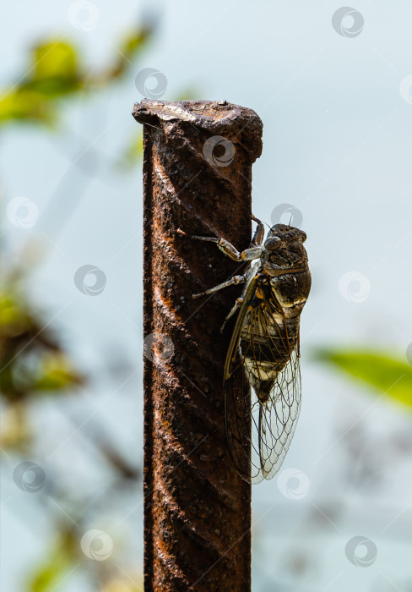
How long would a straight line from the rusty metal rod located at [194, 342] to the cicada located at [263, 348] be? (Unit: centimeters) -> Approximately 3.1 cm.
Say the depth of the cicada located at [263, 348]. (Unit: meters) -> Approximately 0.175 m.
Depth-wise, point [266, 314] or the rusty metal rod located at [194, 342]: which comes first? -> The rusty metal rod located at [194, 342].
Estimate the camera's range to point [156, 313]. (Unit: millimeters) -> Approximately 148 mm.
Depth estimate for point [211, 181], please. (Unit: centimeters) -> Approximately 14.6 cm.
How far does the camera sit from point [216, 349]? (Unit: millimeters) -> Approximately 147 mm.
